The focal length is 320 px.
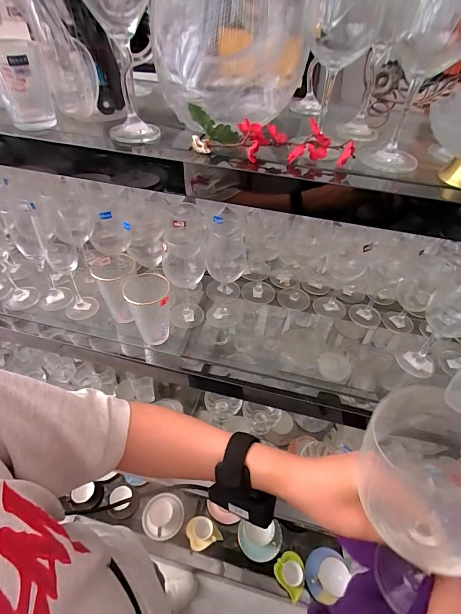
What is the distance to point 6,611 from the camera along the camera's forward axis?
178 mm

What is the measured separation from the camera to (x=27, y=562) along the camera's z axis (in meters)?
0.20

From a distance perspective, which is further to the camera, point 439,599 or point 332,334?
point 332,334

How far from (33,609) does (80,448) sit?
12.4 cm

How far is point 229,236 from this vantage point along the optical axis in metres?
0.72

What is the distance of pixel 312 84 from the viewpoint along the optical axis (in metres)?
0.59

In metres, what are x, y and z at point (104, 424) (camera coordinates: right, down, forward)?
(-0.130, 0.121, 0.336)

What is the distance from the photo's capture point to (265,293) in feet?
2.51

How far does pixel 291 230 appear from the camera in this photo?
78.8 centimetres

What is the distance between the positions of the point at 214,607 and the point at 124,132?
2.54 m

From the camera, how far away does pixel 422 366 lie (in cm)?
62.5

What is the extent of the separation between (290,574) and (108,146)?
1.25 m

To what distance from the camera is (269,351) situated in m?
1.03

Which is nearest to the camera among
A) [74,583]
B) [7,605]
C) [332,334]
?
[7,605]

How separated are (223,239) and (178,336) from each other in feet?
0.78

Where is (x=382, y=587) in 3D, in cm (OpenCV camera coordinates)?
(14.1, 26.1, 30.1)

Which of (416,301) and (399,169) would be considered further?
(416,301)

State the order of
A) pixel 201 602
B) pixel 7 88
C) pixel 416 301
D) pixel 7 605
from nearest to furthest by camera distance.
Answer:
pixel 7 605 < pixel 7 88 < pixel 416 301 < pixel 201 602

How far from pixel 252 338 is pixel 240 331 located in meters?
0.08

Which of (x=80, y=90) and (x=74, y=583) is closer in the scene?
(x=74, y=583)

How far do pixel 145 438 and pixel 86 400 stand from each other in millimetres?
72

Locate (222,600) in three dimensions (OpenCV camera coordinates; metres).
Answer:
(-0.049, 1.804, 1.991)

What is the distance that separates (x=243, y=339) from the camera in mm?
1083
